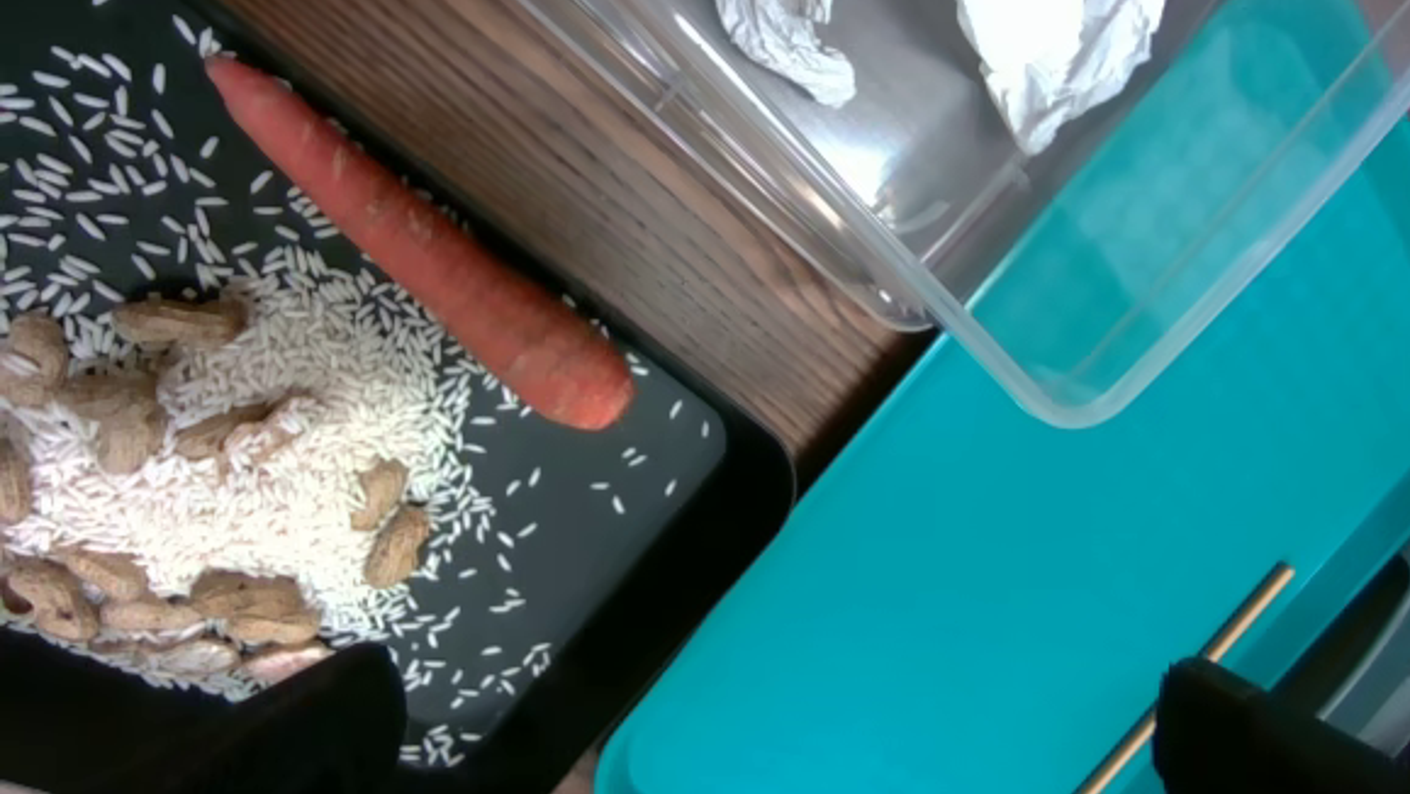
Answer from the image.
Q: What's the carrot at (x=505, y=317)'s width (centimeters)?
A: 2.1
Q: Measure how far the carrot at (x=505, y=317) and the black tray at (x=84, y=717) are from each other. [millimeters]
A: 170
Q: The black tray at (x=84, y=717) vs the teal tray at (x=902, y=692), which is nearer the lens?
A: black tray
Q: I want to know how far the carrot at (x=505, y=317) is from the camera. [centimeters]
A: 21.1
